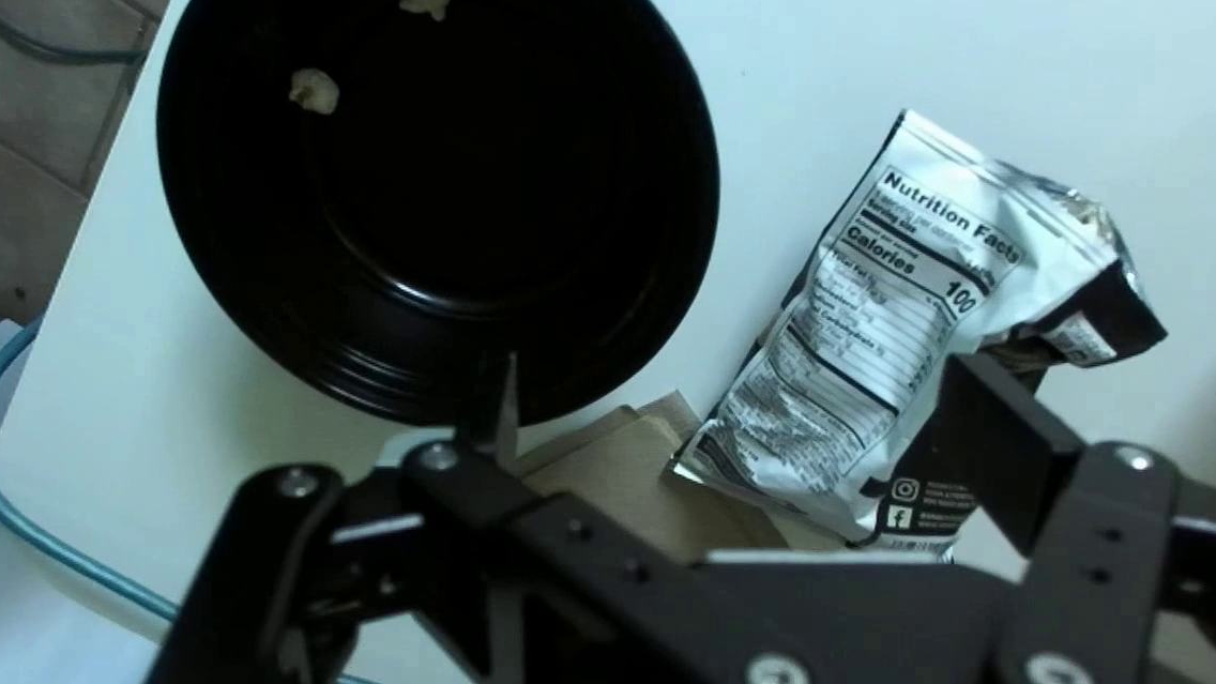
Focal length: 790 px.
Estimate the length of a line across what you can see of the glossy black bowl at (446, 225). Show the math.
Real size: about 17.8 cm
Opposite edges: (162, 168), (717, 168)
Apparent size = 717 - 162 = 555 px
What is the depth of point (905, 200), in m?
0.250
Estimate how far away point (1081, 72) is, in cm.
26.3
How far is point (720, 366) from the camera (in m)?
0.329
